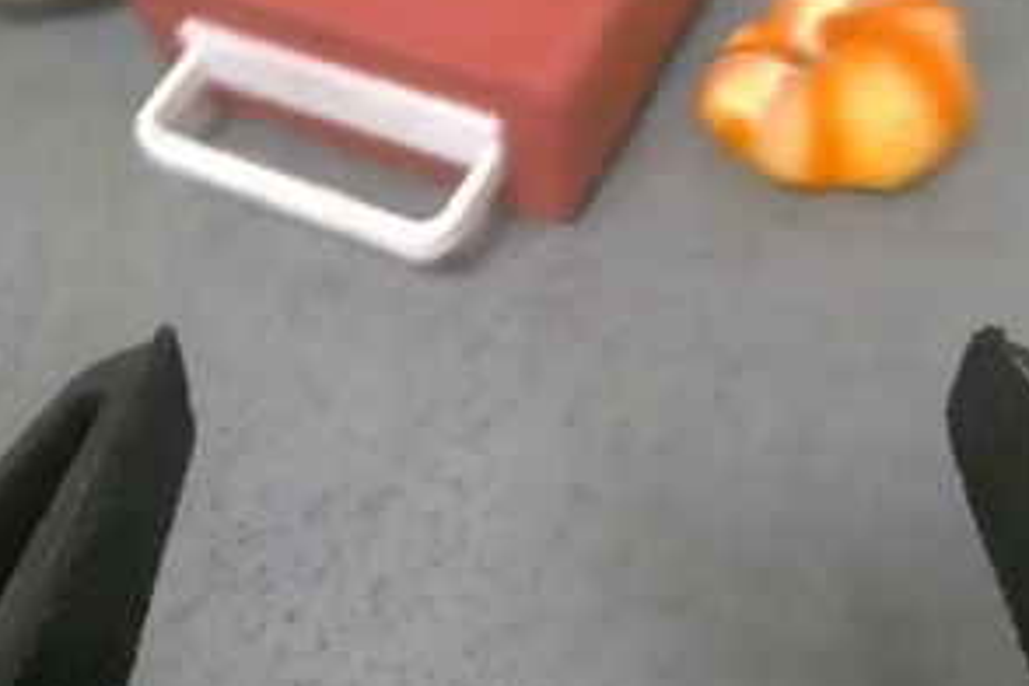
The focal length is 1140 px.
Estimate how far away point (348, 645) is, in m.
0.40
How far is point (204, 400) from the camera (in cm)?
45.0
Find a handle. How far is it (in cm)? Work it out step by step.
Pixel: (229, 61)
Edges: (297, 216), (346, 67)
Span in the image = √((346 − 297)² + (216 − 67)²) = 157 px
Physical span ≈ 6.2 cm
Depth = focal length × physical span / span in the image = 1140 × 6.2 / 157 = 45.0 cm
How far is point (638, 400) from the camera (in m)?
0.42
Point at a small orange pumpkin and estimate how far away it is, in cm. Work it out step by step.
Pixel: (834, 92)
Edges: (705, 80), (967, 80)
Span in the image = 967 − 705 = 262 px
Physical span ≈ 9.9 cm
Depth = focal length × physical span / span in the image = 1140 × 9.9 / 262 = 43.1 cm
